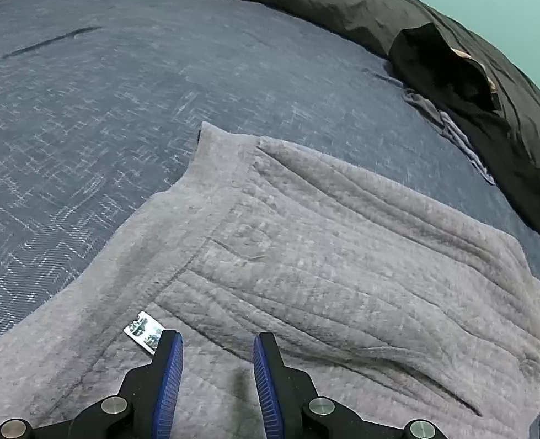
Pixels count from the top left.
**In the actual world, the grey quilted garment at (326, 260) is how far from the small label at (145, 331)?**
~95 millimetres.

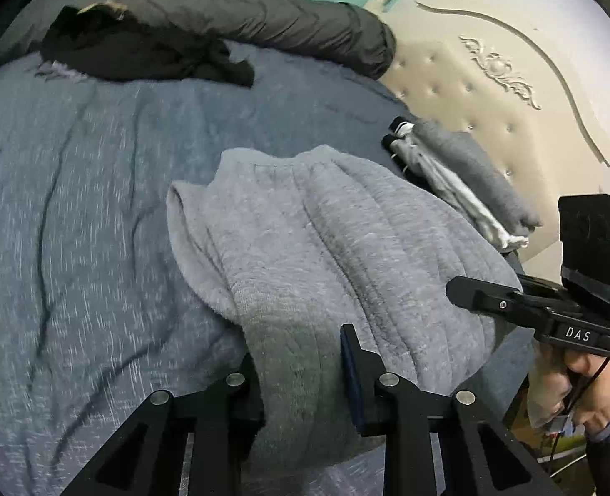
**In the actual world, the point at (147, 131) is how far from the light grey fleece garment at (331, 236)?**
~314 millimetres.

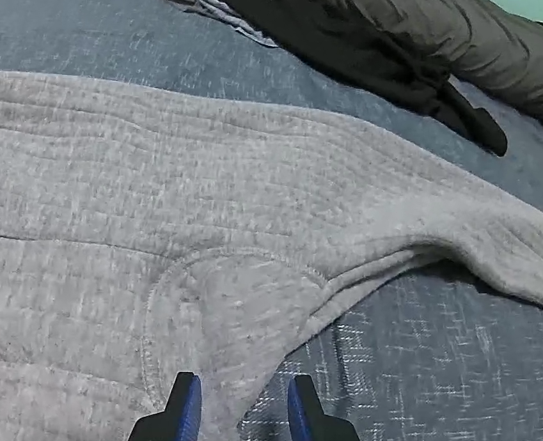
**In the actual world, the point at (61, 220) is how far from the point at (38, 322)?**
~48 millimetres.

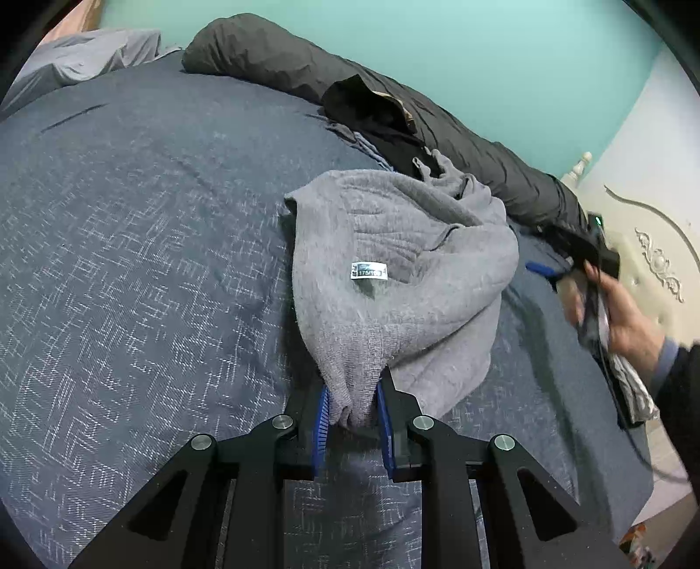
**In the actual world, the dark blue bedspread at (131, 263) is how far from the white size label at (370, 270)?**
~165 millimetres.

